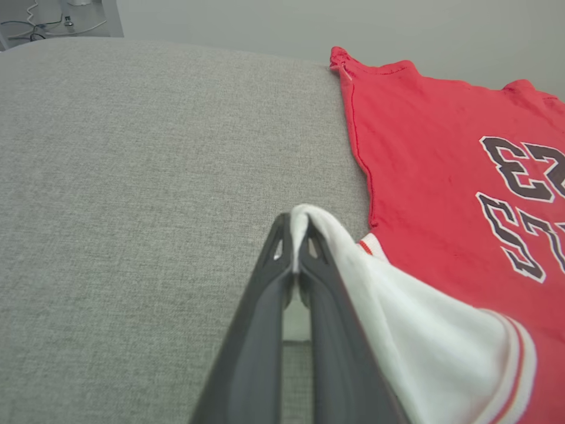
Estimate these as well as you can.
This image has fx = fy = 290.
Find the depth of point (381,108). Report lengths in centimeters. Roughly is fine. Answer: 28 cm
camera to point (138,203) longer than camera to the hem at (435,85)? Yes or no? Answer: no
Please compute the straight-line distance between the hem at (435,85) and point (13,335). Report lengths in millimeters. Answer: 425 mm
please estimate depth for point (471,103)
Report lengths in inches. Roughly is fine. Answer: 12 in
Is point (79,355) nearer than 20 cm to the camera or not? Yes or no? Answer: yes
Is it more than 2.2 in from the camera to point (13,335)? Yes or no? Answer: yes
